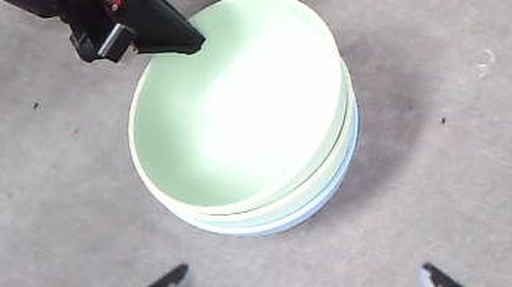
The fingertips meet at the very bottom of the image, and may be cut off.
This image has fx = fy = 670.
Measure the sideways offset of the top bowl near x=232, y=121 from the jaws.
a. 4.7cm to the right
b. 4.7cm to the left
b
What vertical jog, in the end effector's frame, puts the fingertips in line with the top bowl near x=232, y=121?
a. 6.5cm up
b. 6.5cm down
b
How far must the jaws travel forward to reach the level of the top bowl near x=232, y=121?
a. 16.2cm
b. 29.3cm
b
